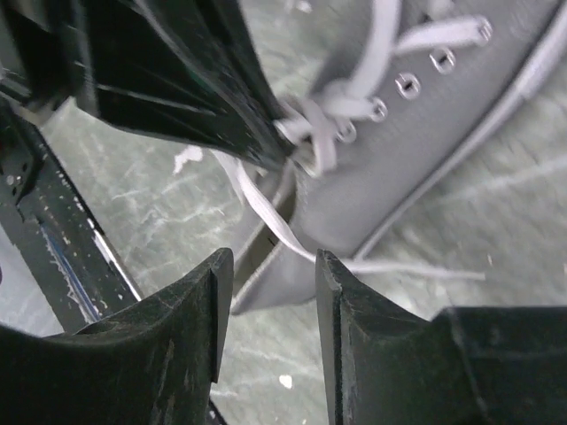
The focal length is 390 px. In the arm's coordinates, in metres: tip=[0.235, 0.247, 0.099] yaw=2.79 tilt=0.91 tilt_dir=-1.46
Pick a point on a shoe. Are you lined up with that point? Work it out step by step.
Shoe: at (437, 65)
Where the gripper would land if lowered vertically: (355, 230)
Gap right in the picture ≈ 0.051 m
Gap up in the picture ≈ 0.077 m
Picture right, in the arm's axes = (cos(yaw), sin(yaw)) = (cos(2.79), sin(2.79)) = (-0.939, 0.344)
Picture up, in the arm's axes = (-sin(yaw), cos(yaw)) = (-0.344, -0.939)
Move = gap right × picture right + gap up × picture up = 0.051 × (-0.939, 0.344) + 0.077 × (-0.344, -0.939) = (-0.074, -0.055) m
Goal = tip + move = (0.235, 0.247) + (-0.074, -0.055) = (0.161, 0.192) m
Length of the move = √((-0.074)² + (-0.055)²) = 0.092 m
Lined up (within 0.02 m)? 0.092 ≥ 0.02, so no
